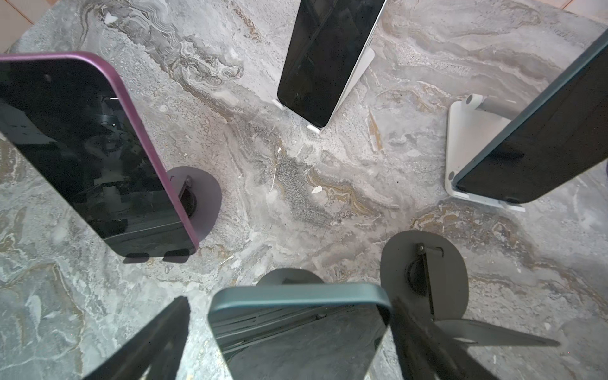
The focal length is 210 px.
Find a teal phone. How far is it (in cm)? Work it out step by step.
Location: (307, 331)
Edge pixels: (212, 331), (385, 331)
Size in the image = 385 - 212 = 173 px
Real size ~ 7.1 cm
Depth = focal length * real size / size in the image = 210 * 7.1 / 173 = 8.6 cm
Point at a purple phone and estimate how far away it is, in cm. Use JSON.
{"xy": [70, 122], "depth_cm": 10.9}
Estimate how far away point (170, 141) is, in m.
0.259
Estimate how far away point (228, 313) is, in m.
0.078
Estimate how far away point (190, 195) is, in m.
0.234
